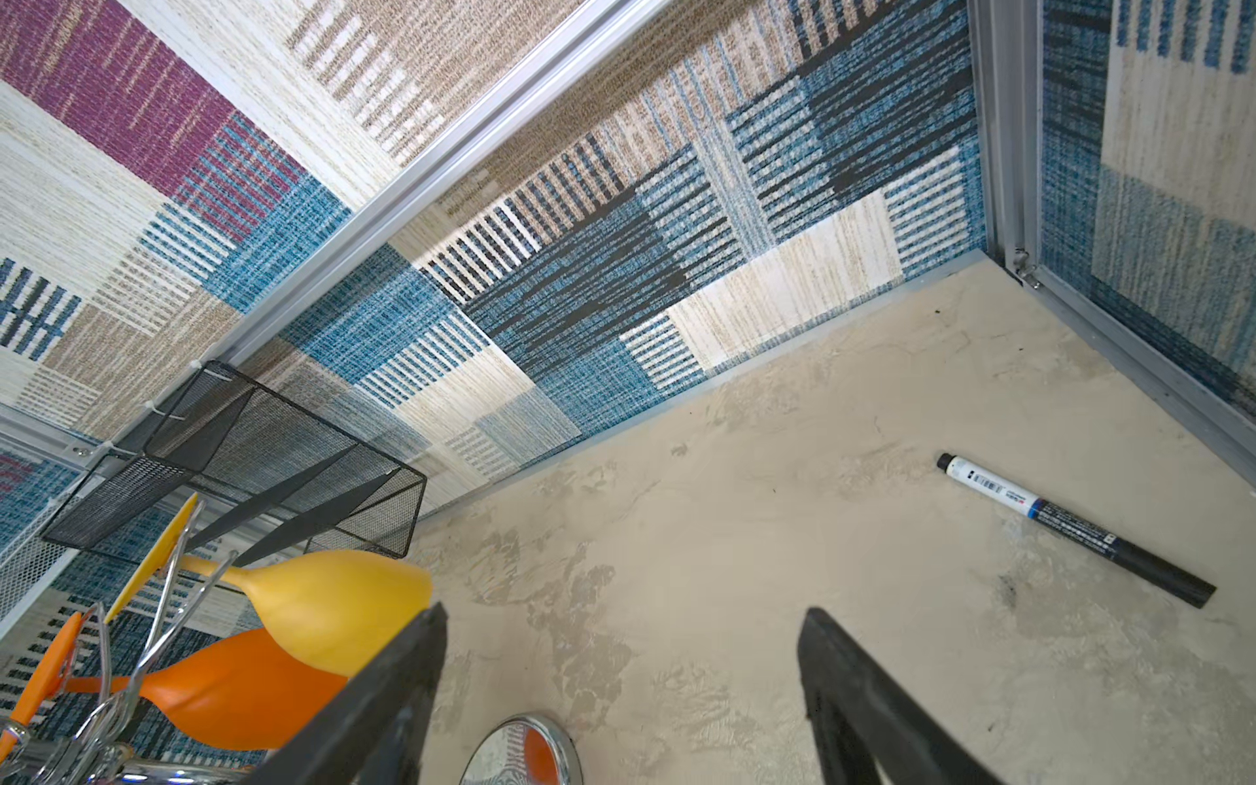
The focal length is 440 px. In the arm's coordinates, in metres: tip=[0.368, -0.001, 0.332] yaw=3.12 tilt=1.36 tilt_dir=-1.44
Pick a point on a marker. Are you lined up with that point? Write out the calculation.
Marker: pixel (1096, 538)
Going straight down, the gripper lands: below the picture
Error right in the picture ≈ 0.174 m
Error up in the picture ≈ 0.113 m
Picture right, in the arm's axes = (cos(yaw), sin(yaw)) = (cos(3.12), sin(3.12)) = (-1.000, 0.022)
Picture up, in the arm's axes = (-sin(yaw), cos(yaw)) = (-0.022, -1.000)
Move = error right * picture right + error up * picture up = 0.174 * (-1.000, 0.022) + 0.113 * (-0.022, -1.000) = (-0.176, -0.109) m
New position = tip + move = (0.368, -0.001) + (-0.176, -0.109) = (0.192, -0.110) m
Distance to move = sqrt((-0.176)^2 + (-0.109)^2) = 0.207 m
Lined up (within 0.02 m)? 0.207 >= 0.02, so no
